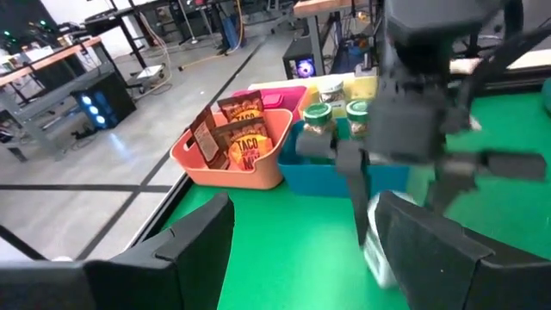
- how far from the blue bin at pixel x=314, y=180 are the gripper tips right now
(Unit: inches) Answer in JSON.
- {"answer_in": 12}
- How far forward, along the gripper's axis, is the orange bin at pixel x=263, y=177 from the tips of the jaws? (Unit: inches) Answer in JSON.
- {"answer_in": 13}
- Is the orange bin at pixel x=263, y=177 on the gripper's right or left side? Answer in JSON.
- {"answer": "left"}
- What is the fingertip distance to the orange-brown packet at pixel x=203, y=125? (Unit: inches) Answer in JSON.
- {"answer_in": 16}
